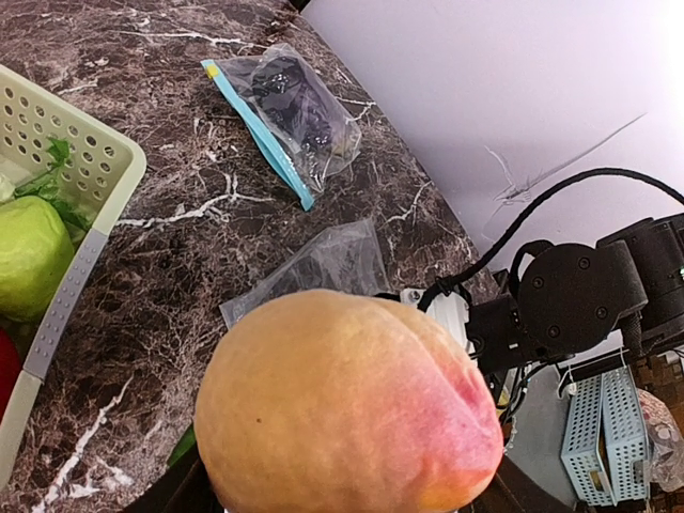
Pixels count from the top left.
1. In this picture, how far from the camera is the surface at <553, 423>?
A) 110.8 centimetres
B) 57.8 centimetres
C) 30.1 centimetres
B) 57.8 centimetres
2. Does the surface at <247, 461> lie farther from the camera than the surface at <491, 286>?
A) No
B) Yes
A) No
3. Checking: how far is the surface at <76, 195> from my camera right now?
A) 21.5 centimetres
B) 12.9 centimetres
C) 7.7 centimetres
A) 21.5 centimetres
